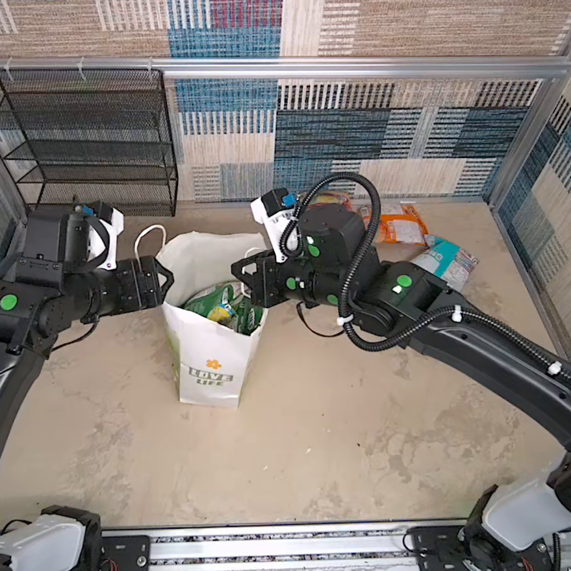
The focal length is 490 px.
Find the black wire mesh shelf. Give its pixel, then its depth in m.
(81, 141), 1.129 m
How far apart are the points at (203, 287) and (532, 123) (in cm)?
80.4
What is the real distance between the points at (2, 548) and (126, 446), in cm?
37.0
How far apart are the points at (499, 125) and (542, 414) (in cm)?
85.2
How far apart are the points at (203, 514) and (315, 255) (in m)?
0.499
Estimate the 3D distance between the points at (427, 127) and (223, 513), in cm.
91.0
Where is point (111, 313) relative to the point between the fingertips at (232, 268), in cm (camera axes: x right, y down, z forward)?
-15.2, 5.4, -9.6
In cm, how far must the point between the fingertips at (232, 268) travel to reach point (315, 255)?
19.1
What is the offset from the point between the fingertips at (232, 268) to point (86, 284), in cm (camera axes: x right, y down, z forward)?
-16.5, 1.3, -15.5
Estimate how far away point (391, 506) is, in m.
0.804
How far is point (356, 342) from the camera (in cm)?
53.1
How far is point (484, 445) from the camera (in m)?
0.864
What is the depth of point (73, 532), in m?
0.623
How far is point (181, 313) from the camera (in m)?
0.735
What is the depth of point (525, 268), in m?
1.165
